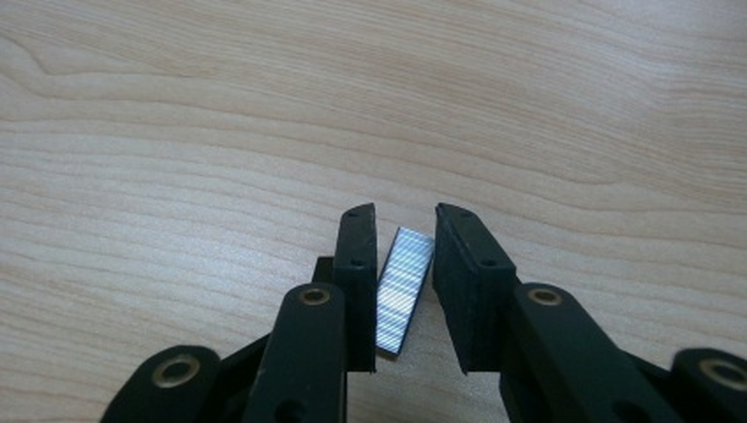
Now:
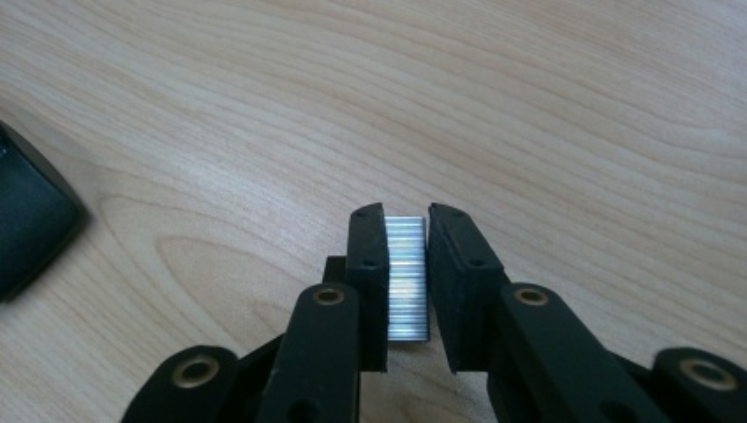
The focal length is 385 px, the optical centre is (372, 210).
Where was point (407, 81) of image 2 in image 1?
[303, 192]
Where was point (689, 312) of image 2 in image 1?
hidden
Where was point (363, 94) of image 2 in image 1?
[257, 217]
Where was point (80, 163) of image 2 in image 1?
out of view
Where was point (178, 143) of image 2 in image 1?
[47, 328]
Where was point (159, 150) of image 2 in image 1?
[22, 344]
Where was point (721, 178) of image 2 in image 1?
[637, 237]
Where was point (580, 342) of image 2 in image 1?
on the gripper
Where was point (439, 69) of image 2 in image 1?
[335, 170]
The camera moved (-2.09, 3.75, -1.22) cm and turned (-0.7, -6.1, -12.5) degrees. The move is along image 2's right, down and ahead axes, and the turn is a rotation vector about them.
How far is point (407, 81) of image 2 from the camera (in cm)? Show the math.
Same point in image 1: (303, 192)
Lens distortion: small
Without the rotation = (303, 192) rotated by (0.7, 6.1, 12.5) degrees = (350, 178)
Parallax in y = 178 − 81 = 97 px
Pixels from centre = 178 − 210 = -32 px
Depth = (focal length × move down − pixels from centre × move ahead) / parallax = (385 × 3.75 − (-32) × (-1.22)) / 97 = (1443.75 − 39.04) / 97 = 1404.71 / 97 = 14.5 cm
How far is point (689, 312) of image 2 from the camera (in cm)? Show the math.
Same point in image 1: hidden, so can't triangulate
Depth by eye ≈ 11.0 cm
